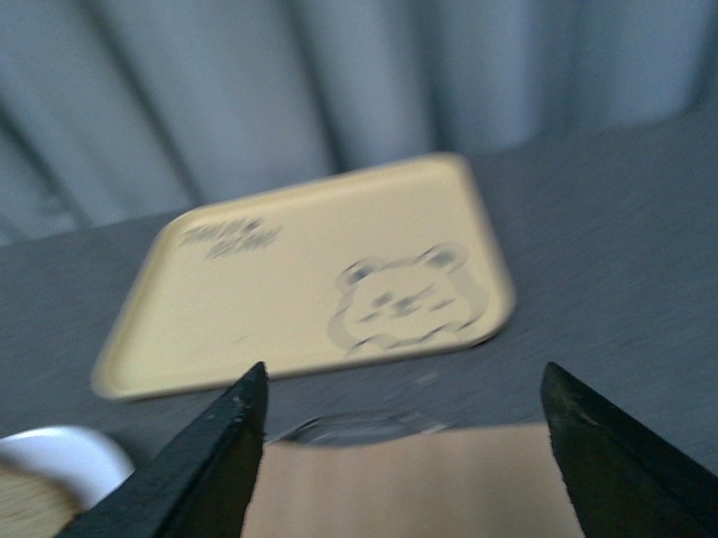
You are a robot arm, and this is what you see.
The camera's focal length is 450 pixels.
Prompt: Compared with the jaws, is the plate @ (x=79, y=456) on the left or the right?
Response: Left

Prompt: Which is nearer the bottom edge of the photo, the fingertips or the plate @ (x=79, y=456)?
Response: The plate @ (x=79, y=456)

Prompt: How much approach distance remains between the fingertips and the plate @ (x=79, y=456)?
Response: Roughly 115 millimetres

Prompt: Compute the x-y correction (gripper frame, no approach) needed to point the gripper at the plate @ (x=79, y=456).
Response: 192 millimetres to the left, then 179 millimetres down

